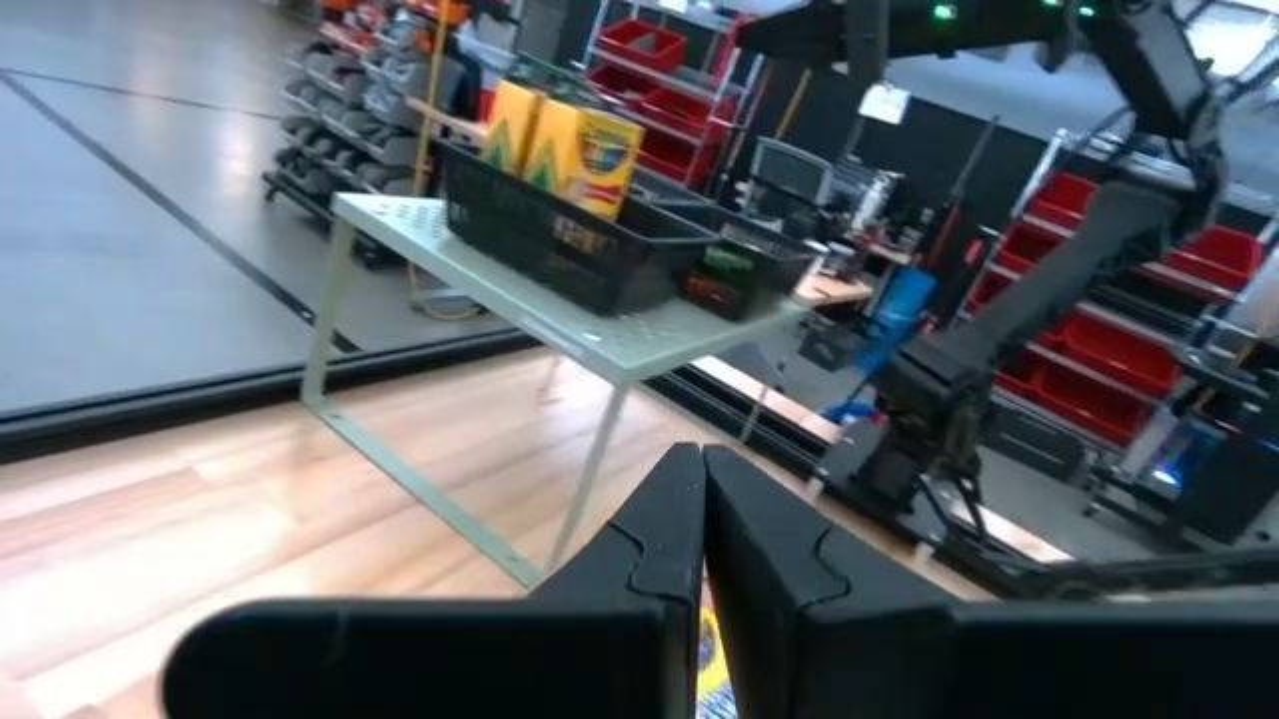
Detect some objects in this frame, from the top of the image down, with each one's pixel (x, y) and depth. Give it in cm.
- red plastic bin: [636, 40]; 439.8 cm
- metal storage rack: [730, 102]; 390.6 cm
- red plastic bin: [676, 110]; 414.0 cm
- yellow crayon box: [514, 112]; 37.6 cm
- metal storage rack: [354, 124]; 269.7 cm
- red plastic bin: [662, 152]; 415.1 cm
- yellow crayon box: [584, 156]; 38.1 cm
- computer monitor: [798, 172]; 267.6 cm
- red plastic bin: [1226, 258]; 306.7 cm
- black plastic basket: [638, 260]; 34.5 cm
- black plastic basket: [750, 266]; 43.9 cm
- metal storage rack: [1200, 330]; 312.2 cm
- red plastic bin: [1142, 364]; 320.7 cm
- red plastic bin: [1116, 416]; 326.1 cm

